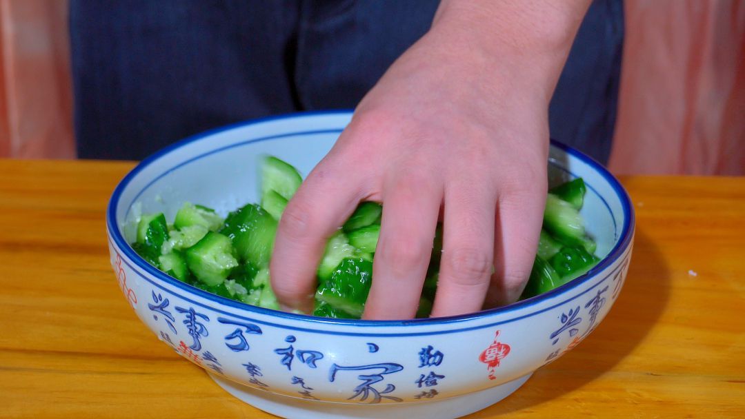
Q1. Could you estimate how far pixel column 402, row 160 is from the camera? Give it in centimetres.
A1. About 52.0 centimetres from the camera.

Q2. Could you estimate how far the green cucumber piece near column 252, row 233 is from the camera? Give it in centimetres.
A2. About 59.1 centimetres from the camera.

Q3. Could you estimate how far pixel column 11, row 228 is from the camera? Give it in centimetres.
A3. About 72.3 centimetres from the camera.

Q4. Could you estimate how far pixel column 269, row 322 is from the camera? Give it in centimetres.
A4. About 47.8 centimetres from the camera.

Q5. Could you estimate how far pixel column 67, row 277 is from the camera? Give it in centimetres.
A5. About 66.5 centimetres from the camera.

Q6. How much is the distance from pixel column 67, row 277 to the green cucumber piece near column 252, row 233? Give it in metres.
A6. Looks like 0.139 metres.

